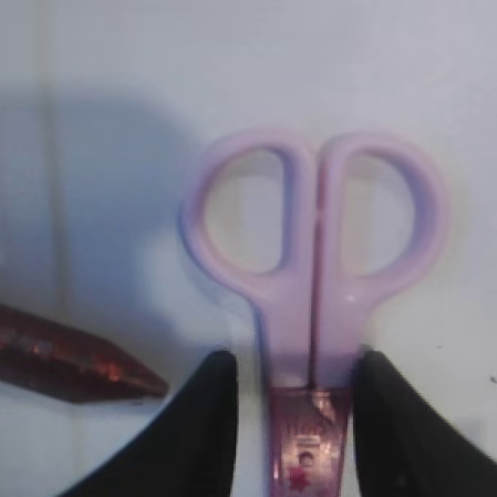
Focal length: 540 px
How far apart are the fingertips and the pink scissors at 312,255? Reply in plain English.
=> Measured at the fingertips, my distance to the pink scissors at 312,255 is 3.5 centimeters.
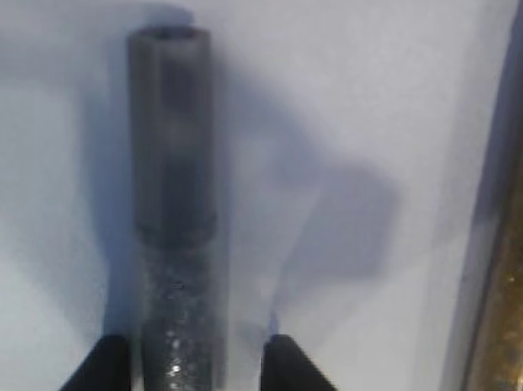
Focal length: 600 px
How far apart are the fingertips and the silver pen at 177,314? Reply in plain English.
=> Measured at the fingertips, my distance to the silver pen at 177,314 is 2.4 centimeters.
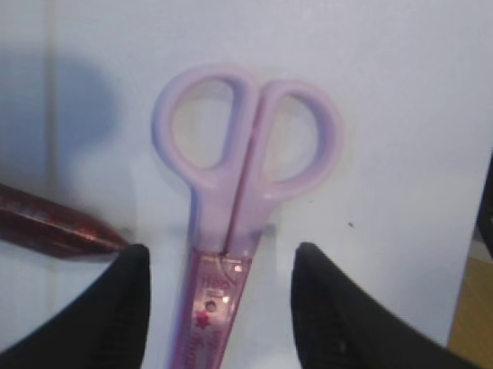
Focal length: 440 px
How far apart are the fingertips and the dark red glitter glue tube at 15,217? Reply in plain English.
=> Measured at the fingertips, my distance to the dark red glitter glue tube at 15,217 is 5.6 centimeters.
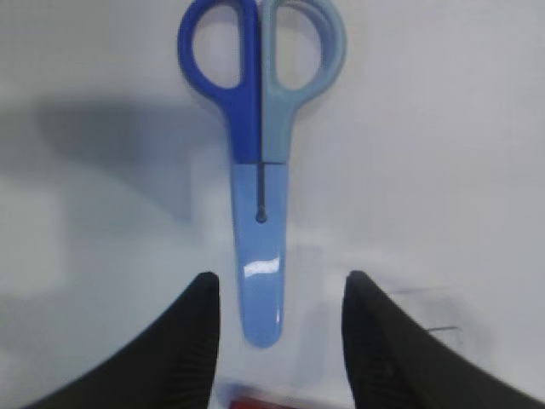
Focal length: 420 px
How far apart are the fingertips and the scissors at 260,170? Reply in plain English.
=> Measured at the fingertips, my distance to the scissors at 260,170 is 4.3 centimeters.
